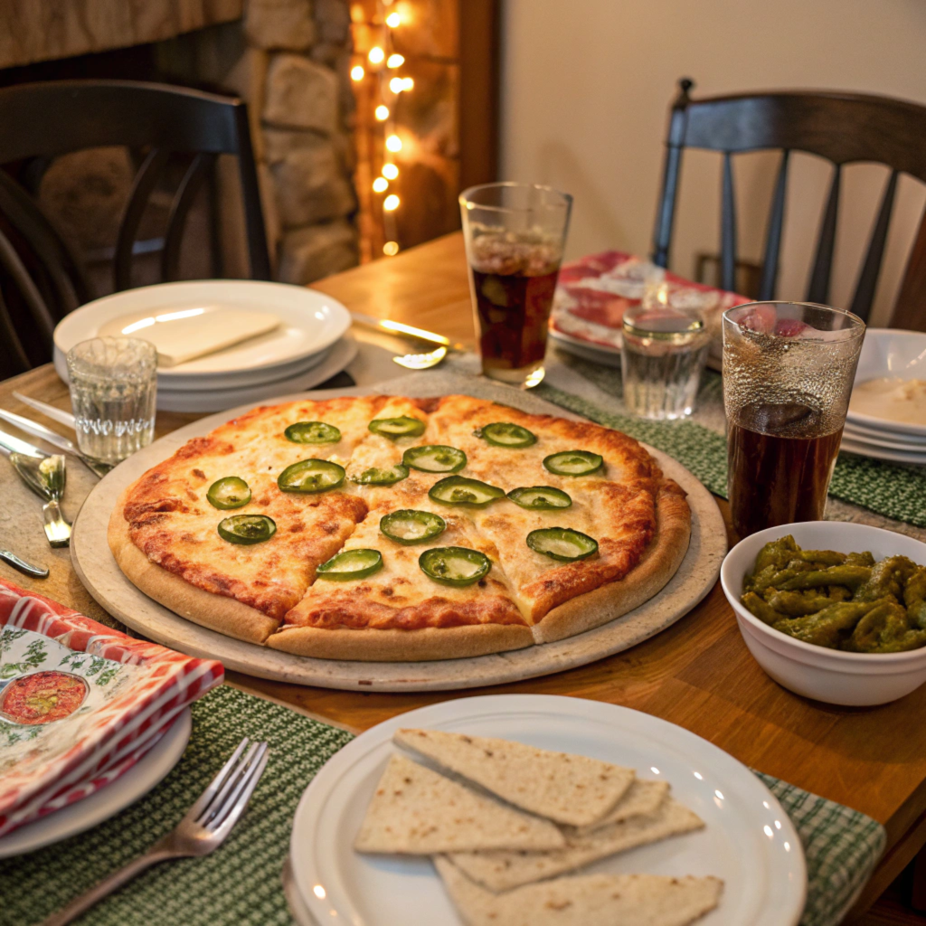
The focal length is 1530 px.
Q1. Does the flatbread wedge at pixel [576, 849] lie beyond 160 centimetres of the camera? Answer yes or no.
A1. No

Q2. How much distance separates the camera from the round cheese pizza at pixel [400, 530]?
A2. It's 93.5 centimetres away.

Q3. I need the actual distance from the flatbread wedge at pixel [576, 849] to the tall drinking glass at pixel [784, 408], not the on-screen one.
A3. 34.5 centimetres or so.

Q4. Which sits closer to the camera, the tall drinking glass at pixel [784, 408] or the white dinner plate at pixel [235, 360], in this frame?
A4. The tall drinking glass sits closer.

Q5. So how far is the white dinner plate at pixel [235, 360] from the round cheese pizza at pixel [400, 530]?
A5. Roughly 31.0 centimetres in a straight line.

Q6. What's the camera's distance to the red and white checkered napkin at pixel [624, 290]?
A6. I'd estimate 131.9 centimetres.

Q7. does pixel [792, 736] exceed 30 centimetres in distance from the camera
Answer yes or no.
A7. Yes

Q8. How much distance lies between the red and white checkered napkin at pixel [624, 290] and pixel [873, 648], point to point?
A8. It comes to 58.5 centimetres.

